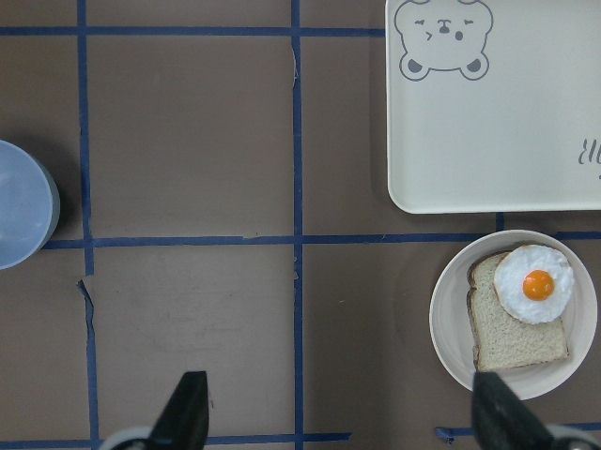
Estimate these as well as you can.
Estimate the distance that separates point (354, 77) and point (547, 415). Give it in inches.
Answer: around 18.5 in
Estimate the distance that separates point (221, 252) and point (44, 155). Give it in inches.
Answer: around 8.9 in
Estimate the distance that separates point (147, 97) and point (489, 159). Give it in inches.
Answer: around 15.7 in
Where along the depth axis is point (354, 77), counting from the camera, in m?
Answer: around 0.500 m
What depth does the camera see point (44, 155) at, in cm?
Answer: around 48.8 cm
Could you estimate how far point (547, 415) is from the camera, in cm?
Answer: around 53.1 cm
